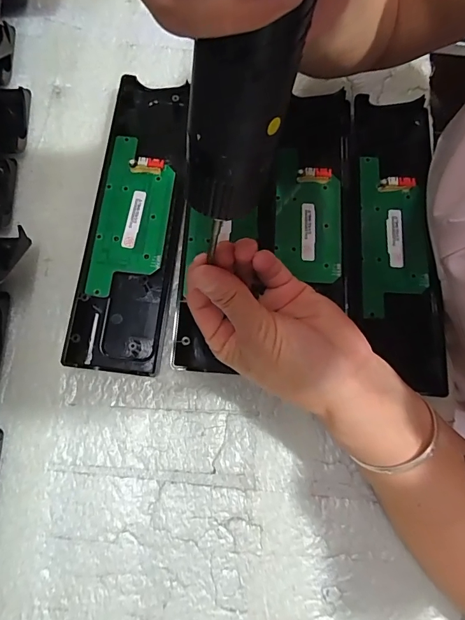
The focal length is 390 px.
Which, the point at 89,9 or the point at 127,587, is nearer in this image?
the point at 127,587

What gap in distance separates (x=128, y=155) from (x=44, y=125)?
87 mm

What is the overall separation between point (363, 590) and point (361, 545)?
0.088ft

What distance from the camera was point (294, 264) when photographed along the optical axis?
314 millimetres

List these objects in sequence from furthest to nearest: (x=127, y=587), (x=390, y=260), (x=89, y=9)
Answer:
1. (x=89, y=9)
2. (x=390, y=260)
3. (x=127, y=587)

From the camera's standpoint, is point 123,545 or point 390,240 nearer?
point 123,545

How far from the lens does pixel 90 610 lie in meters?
0.268

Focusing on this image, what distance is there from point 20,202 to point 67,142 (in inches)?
2.68

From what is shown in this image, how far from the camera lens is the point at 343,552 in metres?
0.289

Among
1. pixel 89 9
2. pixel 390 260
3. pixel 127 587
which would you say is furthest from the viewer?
pixel 89 9

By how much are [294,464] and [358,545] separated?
67 millimetres

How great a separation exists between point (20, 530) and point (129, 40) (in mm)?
418

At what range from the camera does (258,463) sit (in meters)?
0.294

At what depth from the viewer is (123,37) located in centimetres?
35.1

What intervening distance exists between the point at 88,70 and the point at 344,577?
0.456 metres

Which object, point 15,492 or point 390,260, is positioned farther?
point 390,260

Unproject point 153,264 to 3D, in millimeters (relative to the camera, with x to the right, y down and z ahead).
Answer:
(-62, -36, 305)

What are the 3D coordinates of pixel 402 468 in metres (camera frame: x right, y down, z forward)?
(0.095, 0.088, 0.233)

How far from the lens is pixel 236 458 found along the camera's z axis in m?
0.294

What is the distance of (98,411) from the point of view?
0.292 meters

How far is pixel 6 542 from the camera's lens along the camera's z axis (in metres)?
0.273

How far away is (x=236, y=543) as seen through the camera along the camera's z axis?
0.283m

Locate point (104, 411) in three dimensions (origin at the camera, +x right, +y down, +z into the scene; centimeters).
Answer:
(-9.6, 7.5, 29.2)
